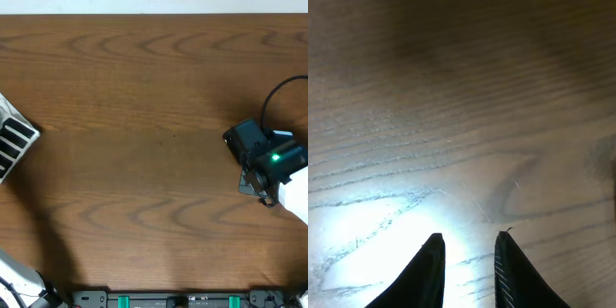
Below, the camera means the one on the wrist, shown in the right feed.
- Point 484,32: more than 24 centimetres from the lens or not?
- no
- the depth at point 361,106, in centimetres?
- Its depth is about 18.1 centimetres.
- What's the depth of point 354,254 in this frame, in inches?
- I'd estimate 7.7 inches.
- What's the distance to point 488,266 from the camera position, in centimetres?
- Maybe 21.9 centimetres.
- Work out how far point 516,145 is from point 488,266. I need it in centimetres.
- About 9.8 centimetres apart.
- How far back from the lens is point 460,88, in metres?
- The camera is 0.191 metres from point 460,88.
